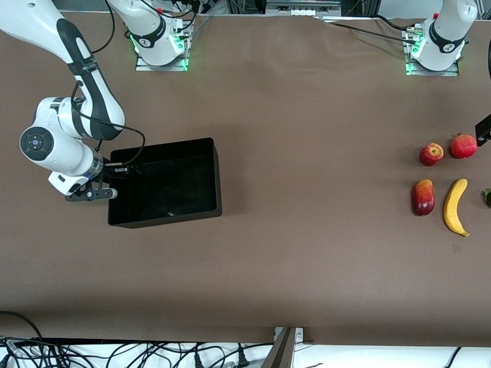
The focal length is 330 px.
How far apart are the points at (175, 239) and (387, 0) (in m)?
2.092
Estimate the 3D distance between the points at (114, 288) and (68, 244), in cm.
21.5
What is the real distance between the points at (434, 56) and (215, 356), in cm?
123.0
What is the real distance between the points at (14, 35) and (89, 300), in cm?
72.9
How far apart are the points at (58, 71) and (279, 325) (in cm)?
122.6
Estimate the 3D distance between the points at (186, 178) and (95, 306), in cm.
46.2
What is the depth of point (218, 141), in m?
1.163
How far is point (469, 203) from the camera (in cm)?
109.0
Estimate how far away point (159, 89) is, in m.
1.233
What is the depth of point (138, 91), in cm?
123.0
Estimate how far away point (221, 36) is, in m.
1.310
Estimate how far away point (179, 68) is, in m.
1.259
